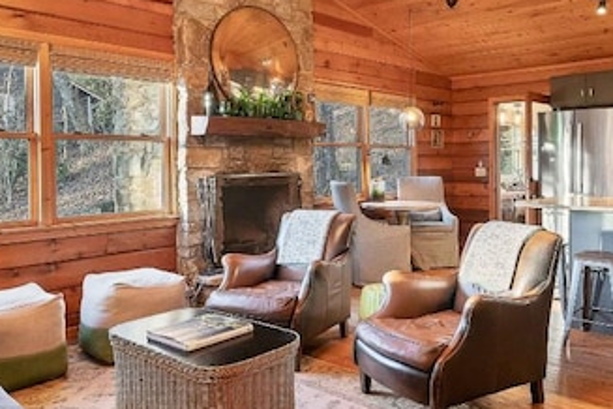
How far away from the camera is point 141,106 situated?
4.77 meters

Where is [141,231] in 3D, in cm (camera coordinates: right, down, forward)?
(-129, 20, 471)

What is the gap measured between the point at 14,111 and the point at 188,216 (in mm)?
1474

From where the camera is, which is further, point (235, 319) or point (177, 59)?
point (177, 59)

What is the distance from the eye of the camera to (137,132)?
4.76 m

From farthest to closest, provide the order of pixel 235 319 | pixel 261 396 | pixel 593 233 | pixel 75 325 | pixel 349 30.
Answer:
pixel 349 30, pixel 75 325, pixel 593 233, pixel 235 319, pixel 261 396

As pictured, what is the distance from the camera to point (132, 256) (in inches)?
184

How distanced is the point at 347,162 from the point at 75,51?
3.18 m

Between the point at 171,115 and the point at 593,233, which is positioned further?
the point at 171,115

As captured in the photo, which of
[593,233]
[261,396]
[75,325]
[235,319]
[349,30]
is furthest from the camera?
[349,30]

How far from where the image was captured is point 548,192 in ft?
21.2

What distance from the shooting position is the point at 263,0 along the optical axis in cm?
529

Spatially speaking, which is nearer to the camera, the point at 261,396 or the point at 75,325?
the point at 261,396

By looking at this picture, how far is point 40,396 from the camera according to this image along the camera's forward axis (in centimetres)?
329

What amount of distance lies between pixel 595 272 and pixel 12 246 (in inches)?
159

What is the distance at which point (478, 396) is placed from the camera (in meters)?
2.47

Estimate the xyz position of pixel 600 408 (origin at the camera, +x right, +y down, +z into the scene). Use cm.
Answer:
(149, 102, 265)

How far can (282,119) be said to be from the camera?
5.14 metres

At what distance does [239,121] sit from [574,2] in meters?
3.45

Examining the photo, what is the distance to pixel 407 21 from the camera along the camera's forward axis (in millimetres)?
6142

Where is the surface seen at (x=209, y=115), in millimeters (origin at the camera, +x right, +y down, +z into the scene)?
(-788, -765, 4723)

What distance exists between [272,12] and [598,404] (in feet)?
14.3

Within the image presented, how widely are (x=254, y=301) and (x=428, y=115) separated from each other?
179 inches
